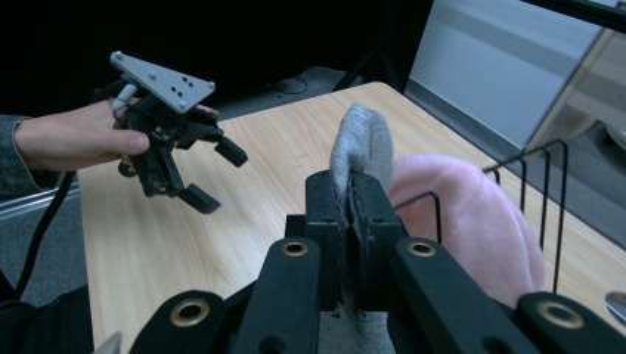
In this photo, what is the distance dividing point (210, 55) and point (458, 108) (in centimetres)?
123.1

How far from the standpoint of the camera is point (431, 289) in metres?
0.057

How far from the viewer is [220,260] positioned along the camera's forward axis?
0.379 meters

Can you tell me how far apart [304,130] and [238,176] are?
0.154m

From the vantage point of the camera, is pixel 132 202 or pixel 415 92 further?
pixel 415 92

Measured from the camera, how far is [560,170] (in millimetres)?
1411

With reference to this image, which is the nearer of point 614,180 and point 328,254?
point 328,254

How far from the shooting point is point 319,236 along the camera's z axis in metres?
0.079

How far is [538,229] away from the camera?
0.434 meters

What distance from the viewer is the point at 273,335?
0.048m

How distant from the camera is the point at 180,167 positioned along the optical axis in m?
0.487

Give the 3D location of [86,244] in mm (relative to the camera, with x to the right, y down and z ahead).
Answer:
(-273, 80, 385)

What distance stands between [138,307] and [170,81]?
0.234m

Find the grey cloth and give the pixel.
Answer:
(362, 139)

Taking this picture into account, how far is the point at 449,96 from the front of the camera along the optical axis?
1.647 metres

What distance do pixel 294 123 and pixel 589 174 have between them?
1501 millimetres

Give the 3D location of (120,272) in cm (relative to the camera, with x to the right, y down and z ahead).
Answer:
(-21.7, 10.7, 36.1)

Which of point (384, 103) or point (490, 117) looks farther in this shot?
point (490, 117)
